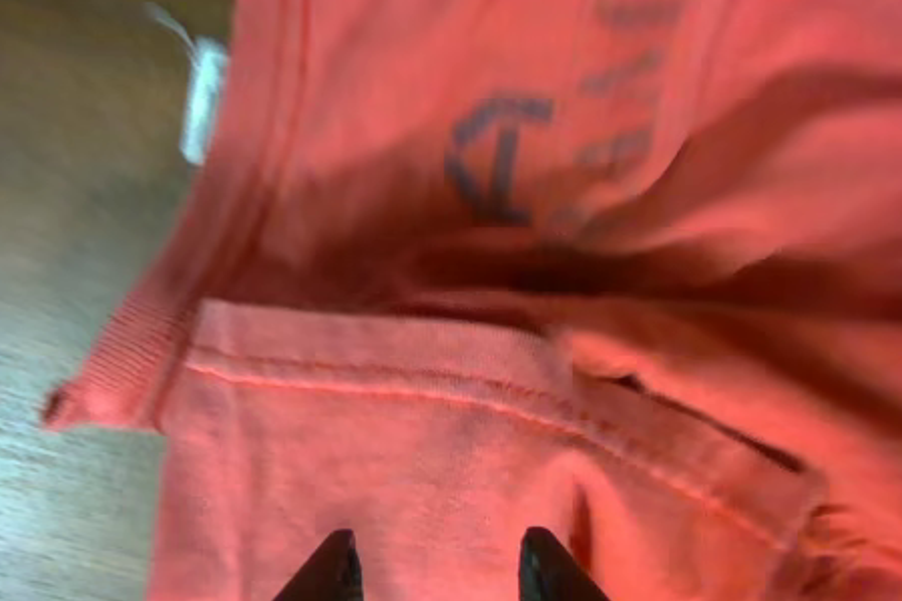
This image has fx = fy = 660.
**Question:** What is the depth gap between the gripper fingertips and the cloth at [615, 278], along the approach direction only? Give it in millimeters. A rough figure will do. Say it as you would aloud.
**Answer:** one hundred four millimetres

**Question:** How much up-down offset separates the cloth from the TCP's approach line in the tool frame? Give it in millimeters. A rough figure will do. Say it as you would aloud.
**Answer:** up by four millimetres

**Question:** In which lateral direction, left or right, does the cloth sit relative to the gripper?
**Answer:** right

